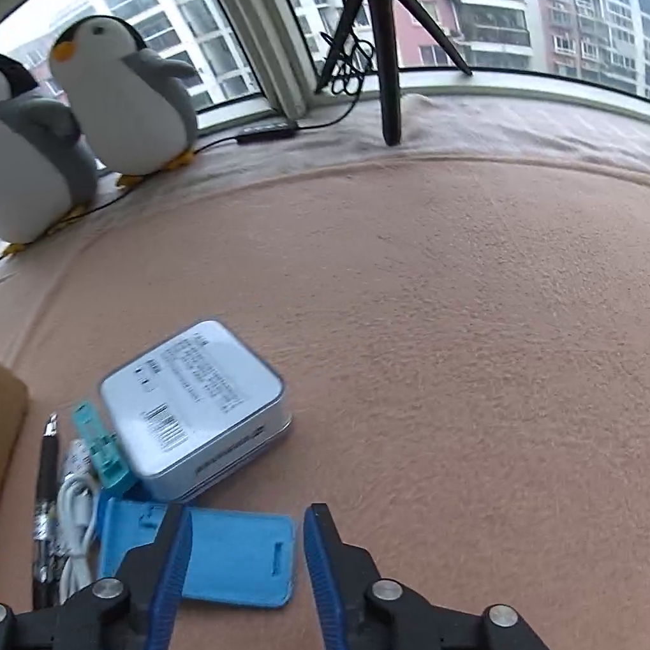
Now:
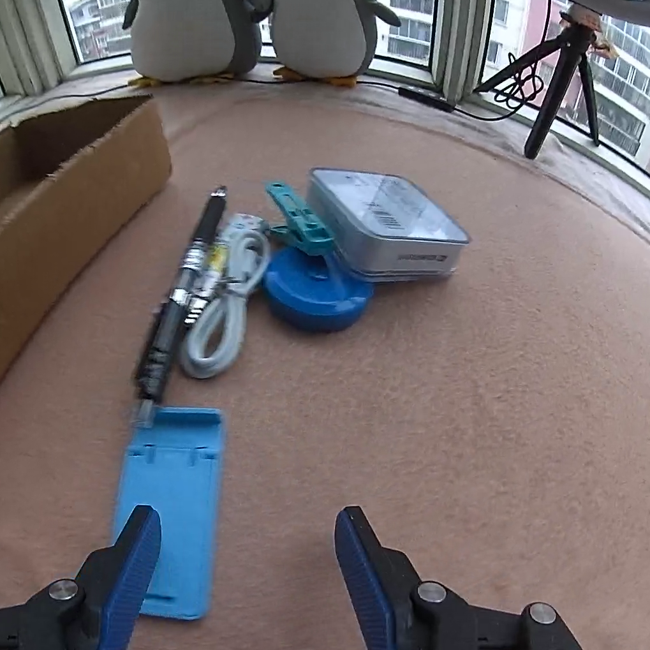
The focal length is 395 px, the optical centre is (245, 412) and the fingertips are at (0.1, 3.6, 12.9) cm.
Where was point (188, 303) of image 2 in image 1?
[50, 572]
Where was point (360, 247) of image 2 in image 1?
[151, 483]
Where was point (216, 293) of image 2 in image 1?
[66, 555]
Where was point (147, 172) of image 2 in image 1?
[2, 408]
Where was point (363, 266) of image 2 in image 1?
[167, 497]
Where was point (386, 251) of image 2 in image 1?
[177, 477]
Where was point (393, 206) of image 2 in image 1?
[182, 397]
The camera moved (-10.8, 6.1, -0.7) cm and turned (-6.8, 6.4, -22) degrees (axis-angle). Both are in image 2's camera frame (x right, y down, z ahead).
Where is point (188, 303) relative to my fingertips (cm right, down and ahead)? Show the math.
Same point in image 1: (50, 572)
Lens distortion: too large to triangulate
Estimated depth ≈ 16.2 cm
Right of the camera = (x - centre x) · depth / focal length = (188 - 245) · 16.2 / 395 = -2.3 cm
Down from the camera = (y - centre y) · depth / focal length = (303 - 412) · 16.2 / 395 = -4.5 cm
From the fingertips = (right, down, depth) - fingertips = (-2.3, -4.5, 16.2) - (0.1, 3.6, 12.9) = (-2.4, -8.1, 3.3) cm
Between the fingers? no
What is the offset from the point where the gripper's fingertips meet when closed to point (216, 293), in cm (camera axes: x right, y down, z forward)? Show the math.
Same point in image 1: (66, 555)
Lens distortion: too large to triangulate
Estimated depth ≈ 16.8 cm
Right of the camera ≈ -1.3 cm
Down from the camera ≈ -5.2 cm
From the fingertips = (right, down, depth) - fingertips = (-1.3, -5.2, 16.8) - (0.1, 3.6, 12.9) = (-1.4, -8.8, 3.9) cm
Between the fingers? no
